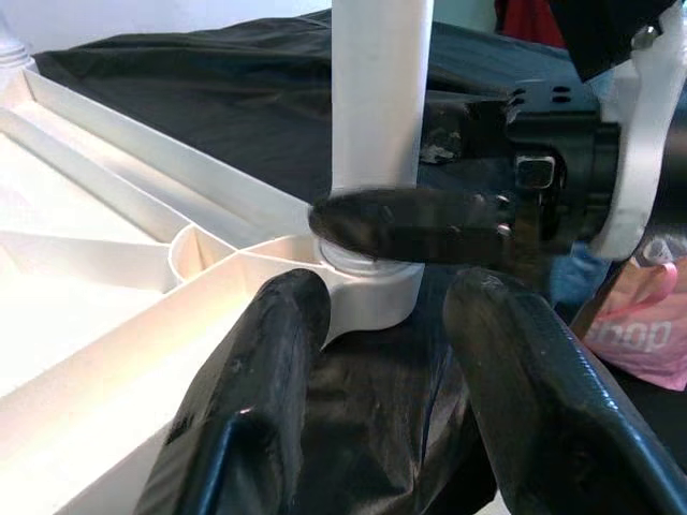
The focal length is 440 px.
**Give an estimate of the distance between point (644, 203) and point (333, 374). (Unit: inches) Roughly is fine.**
5 inches

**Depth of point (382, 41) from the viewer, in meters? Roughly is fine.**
0.13 meters from the camera.

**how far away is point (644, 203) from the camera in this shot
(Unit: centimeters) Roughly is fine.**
I'd say 13 centimeters.

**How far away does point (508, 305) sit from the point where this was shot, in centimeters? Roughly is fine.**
That's 7 centimeters.

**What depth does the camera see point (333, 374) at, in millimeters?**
190 millimeters or so.

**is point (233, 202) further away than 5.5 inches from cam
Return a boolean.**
True

